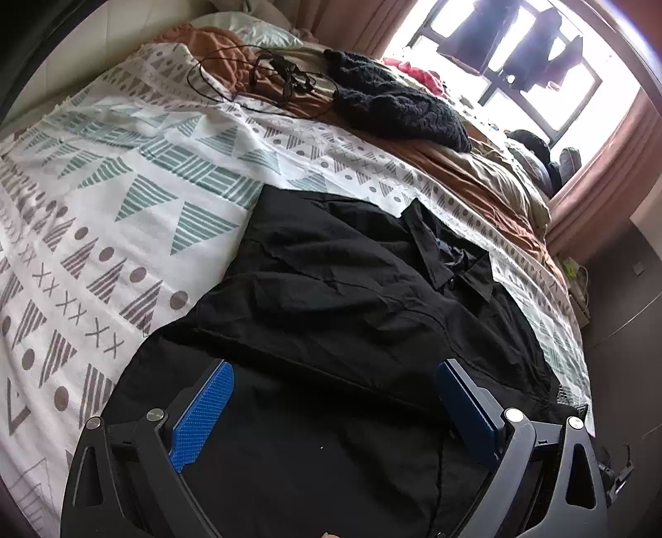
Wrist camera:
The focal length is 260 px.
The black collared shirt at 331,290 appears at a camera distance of 19 cm.
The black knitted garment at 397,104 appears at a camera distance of 47 cm.
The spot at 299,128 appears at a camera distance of 40 cm.
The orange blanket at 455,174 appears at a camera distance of 58 cm.
